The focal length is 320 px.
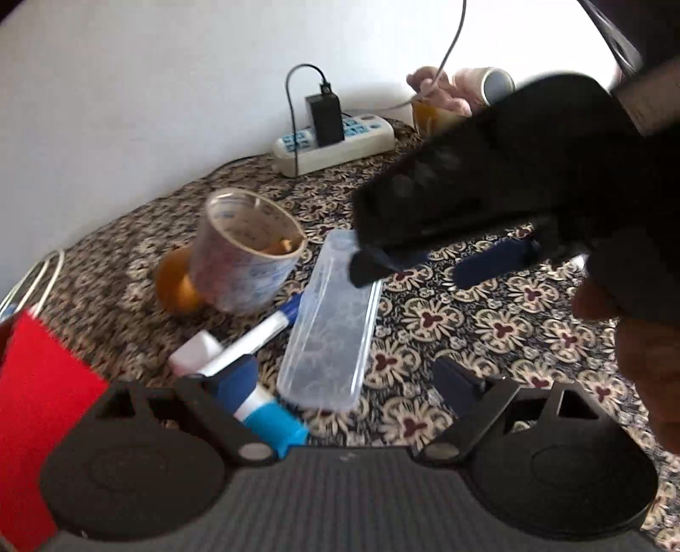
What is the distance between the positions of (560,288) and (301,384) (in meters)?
0.218

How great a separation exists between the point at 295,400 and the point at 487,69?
0.474m

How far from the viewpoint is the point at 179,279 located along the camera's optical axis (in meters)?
0.223

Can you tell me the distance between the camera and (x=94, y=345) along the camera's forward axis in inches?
9.49

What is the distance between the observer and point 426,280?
0.250 m

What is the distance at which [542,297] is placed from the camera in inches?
8.71

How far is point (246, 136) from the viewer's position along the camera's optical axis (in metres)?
0.458

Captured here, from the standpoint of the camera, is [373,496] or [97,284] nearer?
[373,496]

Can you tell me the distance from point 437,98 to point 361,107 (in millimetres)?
156

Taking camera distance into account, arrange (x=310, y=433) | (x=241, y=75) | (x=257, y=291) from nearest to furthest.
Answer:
(x=310, y=433) < (x=257, y=291) < (x=241, y=75)

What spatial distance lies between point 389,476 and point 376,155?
1.365ft

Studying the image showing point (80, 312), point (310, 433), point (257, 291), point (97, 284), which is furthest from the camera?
point (97, 284)

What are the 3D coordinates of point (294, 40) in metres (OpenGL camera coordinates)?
(-0.087, 0.373, -0.378)

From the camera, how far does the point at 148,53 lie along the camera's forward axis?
0.301 m

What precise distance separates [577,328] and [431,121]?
346 millimetres

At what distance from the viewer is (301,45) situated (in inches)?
15.27

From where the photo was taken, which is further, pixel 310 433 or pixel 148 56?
pixel 148 56

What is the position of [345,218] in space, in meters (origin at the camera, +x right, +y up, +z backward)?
(-0.005, 0.065, -0.319)

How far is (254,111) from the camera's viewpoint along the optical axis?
436 millimetres

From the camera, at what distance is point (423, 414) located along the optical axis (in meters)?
0.178

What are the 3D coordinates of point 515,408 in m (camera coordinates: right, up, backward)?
(0.049, -0.038, -0.080)

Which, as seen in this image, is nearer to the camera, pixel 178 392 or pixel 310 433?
pixel 178 392

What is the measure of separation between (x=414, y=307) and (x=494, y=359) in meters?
0.072
